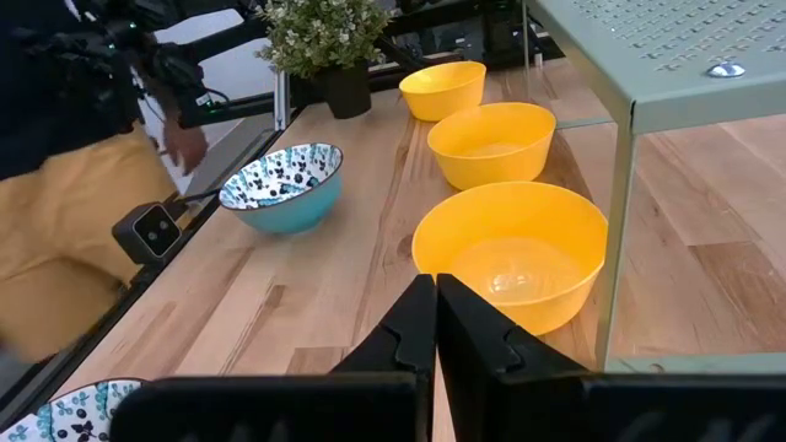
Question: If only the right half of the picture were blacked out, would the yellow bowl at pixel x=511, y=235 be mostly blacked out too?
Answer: yes

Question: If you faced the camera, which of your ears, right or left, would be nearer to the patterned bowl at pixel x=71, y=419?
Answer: right

